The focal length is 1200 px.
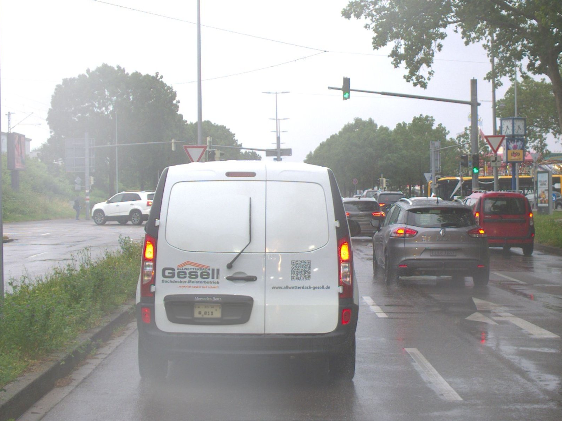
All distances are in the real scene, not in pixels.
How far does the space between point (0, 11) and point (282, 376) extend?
15.4 feet

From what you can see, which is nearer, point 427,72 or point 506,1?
point 506,1

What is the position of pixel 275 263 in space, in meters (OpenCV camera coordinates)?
(-0.04, 0.39, 8.87)

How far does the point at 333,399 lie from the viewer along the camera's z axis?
8857 millimetres

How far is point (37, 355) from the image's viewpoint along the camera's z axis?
9675mm

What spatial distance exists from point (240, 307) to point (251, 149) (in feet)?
3.80

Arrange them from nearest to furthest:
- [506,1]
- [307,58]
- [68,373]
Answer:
1. [307,58]
2. [68,373]
3. [506,1]

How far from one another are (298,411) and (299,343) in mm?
491

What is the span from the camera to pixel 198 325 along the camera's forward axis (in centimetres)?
888

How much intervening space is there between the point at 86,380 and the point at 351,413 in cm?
224

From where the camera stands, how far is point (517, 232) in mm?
29999

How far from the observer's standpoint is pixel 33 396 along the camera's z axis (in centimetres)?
820

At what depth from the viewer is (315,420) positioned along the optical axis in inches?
343

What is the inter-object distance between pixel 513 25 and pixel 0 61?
31.0 meters

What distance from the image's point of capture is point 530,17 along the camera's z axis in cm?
4023

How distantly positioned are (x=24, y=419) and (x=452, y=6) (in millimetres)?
31258

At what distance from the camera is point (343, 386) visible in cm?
894

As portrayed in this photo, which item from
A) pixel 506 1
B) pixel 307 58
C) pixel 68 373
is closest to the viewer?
pixel 307 58

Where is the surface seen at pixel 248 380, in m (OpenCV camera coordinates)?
(-0.24, 1.24, 8.83)

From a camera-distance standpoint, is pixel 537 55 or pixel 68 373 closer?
pixel 68 373

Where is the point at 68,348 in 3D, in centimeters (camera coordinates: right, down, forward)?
(-180, 116, 1024)

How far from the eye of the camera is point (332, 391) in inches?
352
